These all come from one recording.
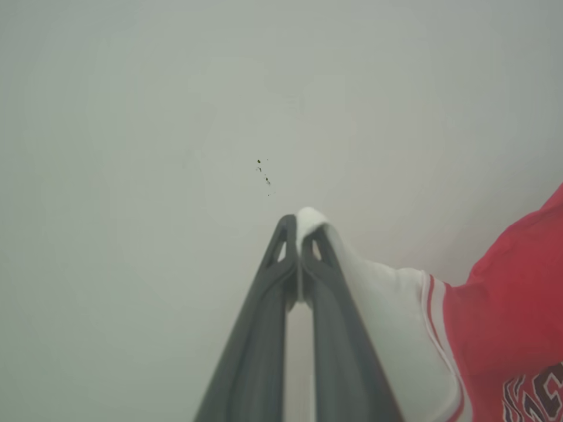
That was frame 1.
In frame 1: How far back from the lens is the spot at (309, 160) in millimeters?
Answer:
388 mm
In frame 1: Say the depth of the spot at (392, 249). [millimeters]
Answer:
410 mm
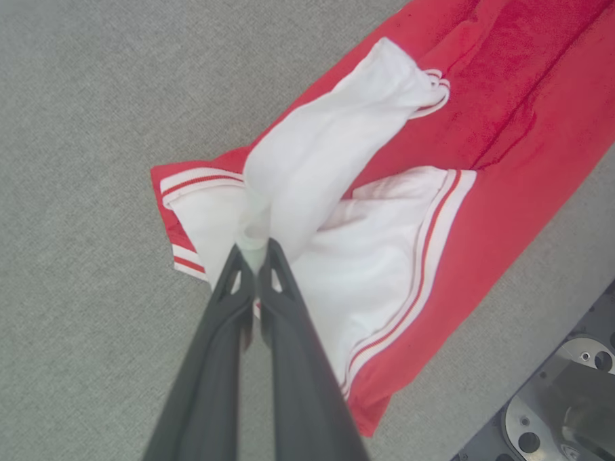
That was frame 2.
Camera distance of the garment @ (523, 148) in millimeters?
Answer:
239 mm
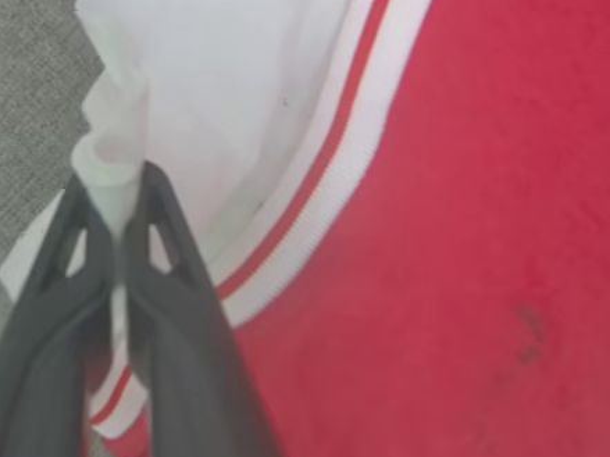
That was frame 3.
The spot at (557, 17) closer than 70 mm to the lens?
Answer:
No
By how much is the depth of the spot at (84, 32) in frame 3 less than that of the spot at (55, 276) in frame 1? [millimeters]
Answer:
228 mm
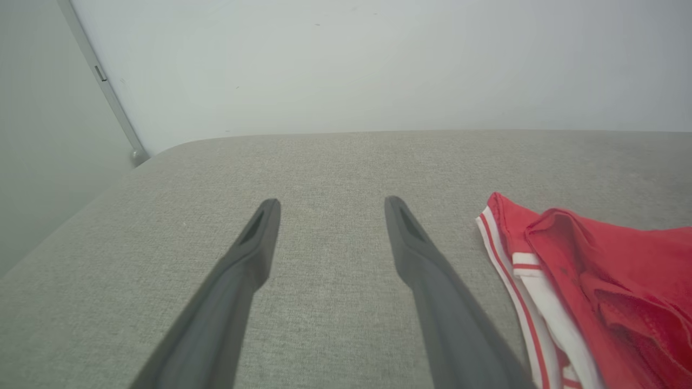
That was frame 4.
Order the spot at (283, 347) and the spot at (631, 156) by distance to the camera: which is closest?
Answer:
The spot at (283, 347)
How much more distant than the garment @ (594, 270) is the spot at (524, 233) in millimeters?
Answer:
38 mm
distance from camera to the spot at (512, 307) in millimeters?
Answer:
183 mm
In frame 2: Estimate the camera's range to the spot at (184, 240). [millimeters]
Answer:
215 mm
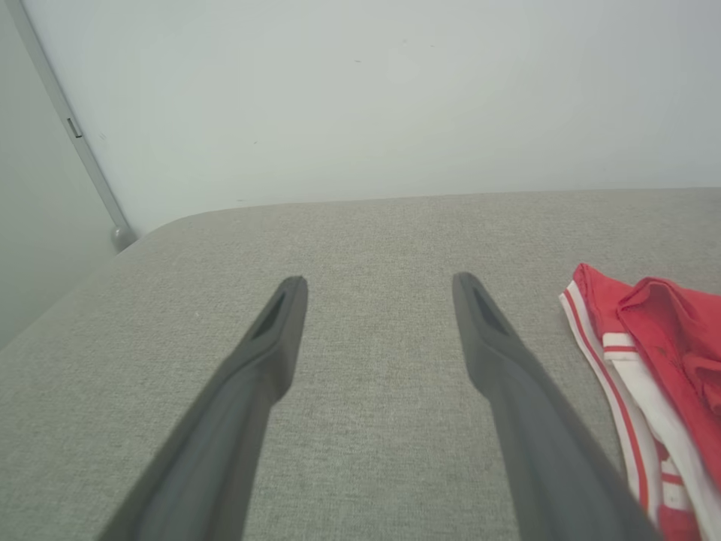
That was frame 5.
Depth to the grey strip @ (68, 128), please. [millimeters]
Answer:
712 mm
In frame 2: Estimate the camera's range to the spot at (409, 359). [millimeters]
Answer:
220 mm
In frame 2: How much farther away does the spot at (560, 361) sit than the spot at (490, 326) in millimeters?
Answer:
225 mm
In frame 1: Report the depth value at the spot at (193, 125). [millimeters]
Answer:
377 mm
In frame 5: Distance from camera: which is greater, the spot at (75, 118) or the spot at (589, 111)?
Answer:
The spot at (75, 118)
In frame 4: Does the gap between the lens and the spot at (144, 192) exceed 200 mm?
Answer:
Yes
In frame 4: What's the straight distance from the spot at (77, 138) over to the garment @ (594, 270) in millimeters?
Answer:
892 mm
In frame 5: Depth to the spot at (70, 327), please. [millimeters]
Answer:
350 mm
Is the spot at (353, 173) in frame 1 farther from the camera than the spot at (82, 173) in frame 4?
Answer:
No
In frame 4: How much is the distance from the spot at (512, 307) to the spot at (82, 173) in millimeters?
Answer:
847 mm
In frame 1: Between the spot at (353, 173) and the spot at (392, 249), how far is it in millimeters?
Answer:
126 mm
